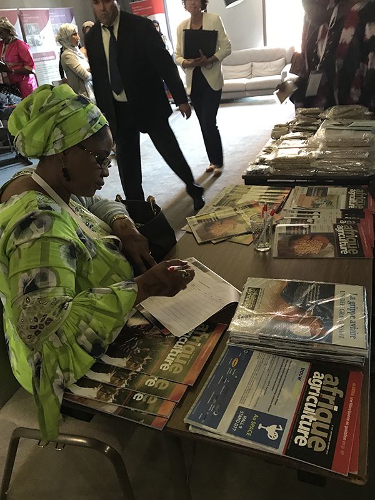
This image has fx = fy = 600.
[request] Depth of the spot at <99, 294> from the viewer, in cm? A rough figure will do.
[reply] It's roughly 123 cm from the lens.
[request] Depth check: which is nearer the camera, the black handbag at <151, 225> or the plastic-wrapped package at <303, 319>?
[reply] The plastic-wrapped package is nearer.
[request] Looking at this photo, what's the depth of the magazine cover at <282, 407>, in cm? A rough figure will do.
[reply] The camera is 110 cm from the magazine cover at <282, 407>.
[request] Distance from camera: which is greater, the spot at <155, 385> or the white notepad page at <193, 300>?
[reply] The white notepad page at <193, 300>, by depth.
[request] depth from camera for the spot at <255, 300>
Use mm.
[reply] About 1331 mm.
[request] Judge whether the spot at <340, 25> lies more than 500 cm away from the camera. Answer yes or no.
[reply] no
